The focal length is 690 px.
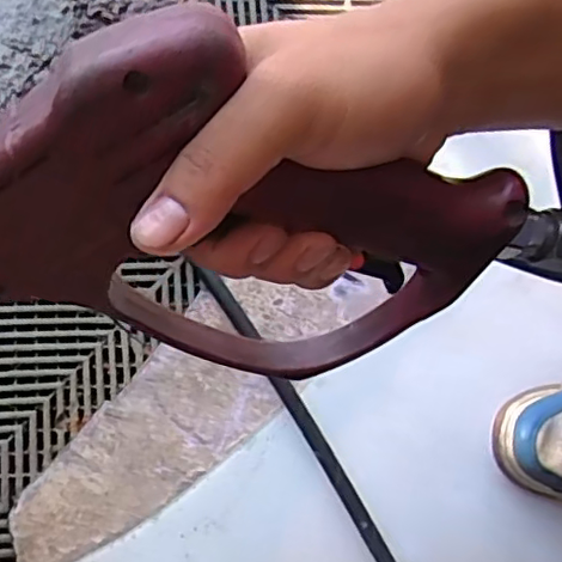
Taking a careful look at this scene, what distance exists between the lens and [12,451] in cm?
61.3

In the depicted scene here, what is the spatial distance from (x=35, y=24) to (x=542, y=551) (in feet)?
2.561

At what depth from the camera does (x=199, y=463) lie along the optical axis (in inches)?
25.38

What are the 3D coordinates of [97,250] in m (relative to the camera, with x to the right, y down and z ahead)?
(-0.067, -0.010, 0.243)

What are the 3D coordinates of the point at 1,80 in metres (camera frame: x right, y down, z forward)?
(-0.313, -0.221, 0.750)

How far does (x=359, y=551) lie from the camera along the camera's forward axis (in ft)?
2.182

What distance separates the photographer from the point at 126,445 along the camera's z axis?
630mm

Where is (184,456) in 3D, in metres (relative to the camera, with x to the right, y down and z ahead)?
(-0.094, 0.169, 0.643)

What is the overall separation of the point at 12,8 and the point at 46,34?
65mm

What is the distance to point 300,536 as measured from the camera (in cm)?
65.2

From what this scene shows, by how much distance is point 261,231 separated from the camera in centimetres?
25.0

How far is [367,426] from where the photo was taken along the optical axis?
710 millimetres

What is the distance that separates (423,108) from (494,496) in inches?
22.75

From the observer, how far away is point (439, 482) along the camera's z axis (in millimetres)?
707

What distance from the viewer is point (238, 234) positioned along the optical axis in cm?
25.0
